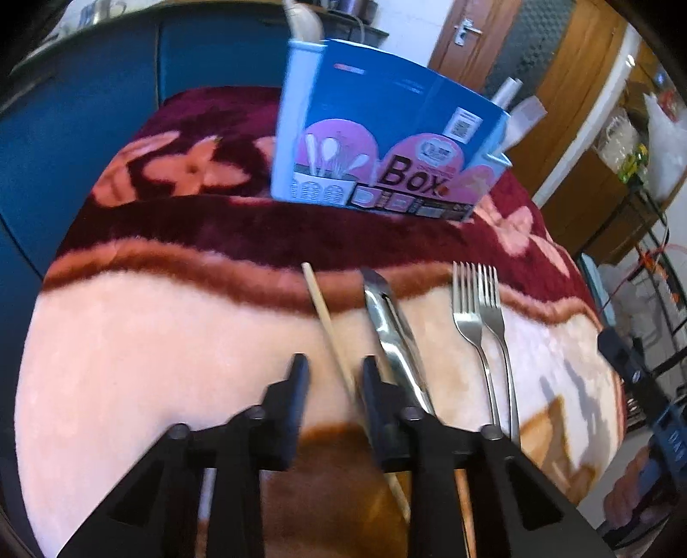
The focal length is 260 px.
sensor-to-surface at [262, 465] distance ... 6.5 centimetres
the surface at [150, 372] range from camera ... 10.0 centimetres
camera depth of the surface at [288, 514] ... 8.3 centimetres
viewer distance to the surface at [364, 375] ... 10.6 centimetres
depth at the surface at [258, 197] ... 19.1 centimetres
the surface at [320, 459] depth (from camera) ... 10.0 centimetres
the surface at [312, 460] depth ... 9.9 centimetres
